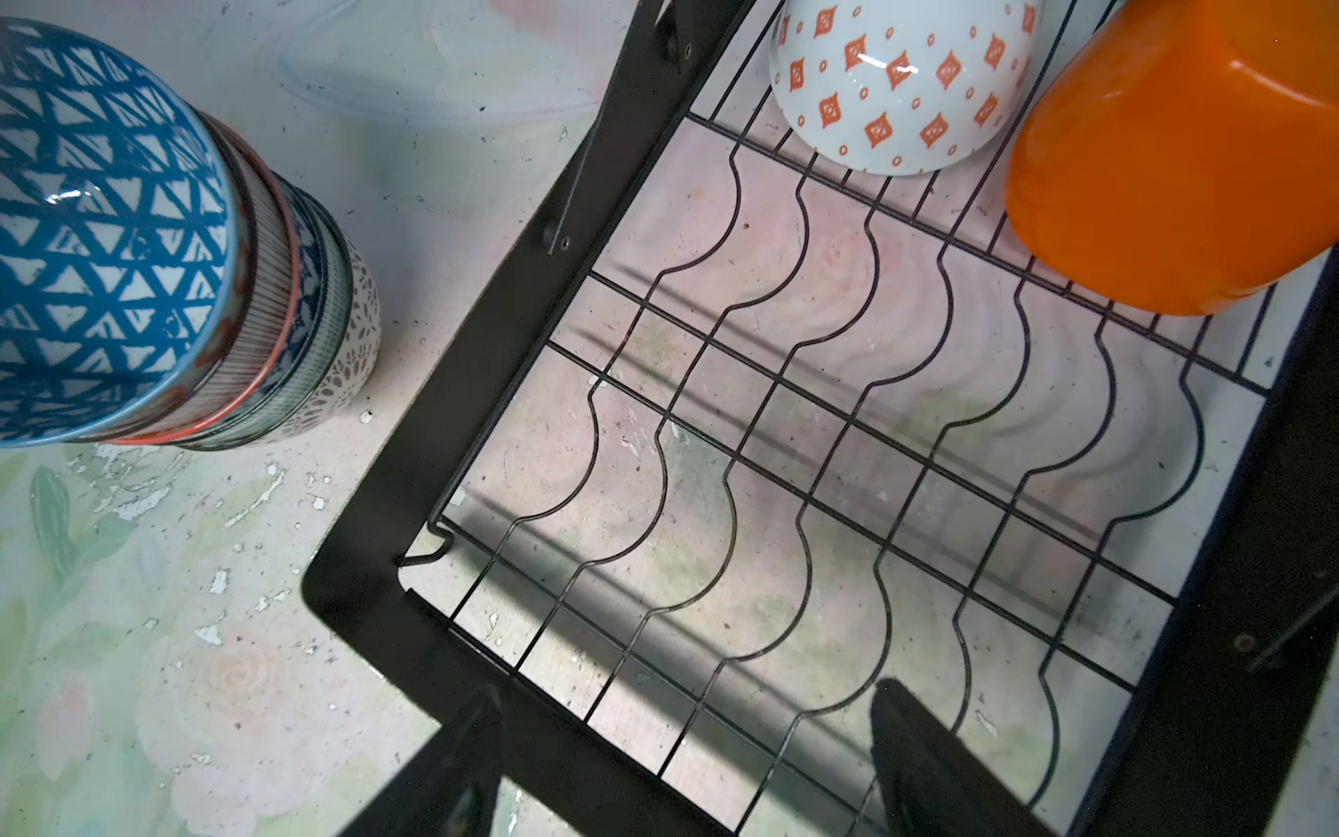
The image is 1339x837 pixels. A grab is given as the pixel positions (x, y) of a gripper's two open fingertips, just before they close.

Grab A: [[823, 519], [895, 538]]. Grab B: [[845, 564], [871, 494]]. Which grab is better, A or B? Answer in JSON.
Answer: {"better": "B", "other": "slips"}

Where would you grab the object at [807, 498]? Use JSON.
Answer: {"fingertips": [[888, 582], [915, 527]]}

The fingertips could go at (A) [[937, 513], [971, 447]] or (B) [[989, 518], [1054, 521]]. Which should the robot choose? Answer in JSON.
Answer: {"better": "A", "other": "slips"}

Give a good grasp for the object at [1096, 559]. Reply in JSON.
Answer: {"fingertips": [[1008, 548], [1035, 491]]}

